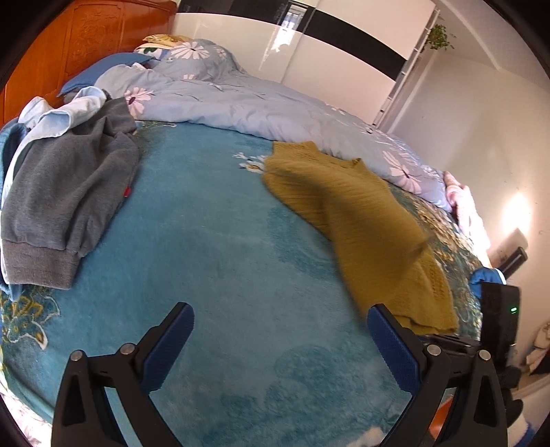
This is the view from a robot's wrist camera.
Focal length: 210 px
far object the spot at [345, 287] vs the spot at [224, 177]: the spot at [224, 177]
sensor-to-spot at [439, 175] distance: 894 millimeters
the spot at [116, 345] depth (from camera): 138 millimeters
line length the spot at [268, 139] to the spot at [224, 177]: 257 millimeters
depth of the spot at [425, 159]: 2252 millimeters
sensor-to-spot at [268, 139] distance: 545 millimeters
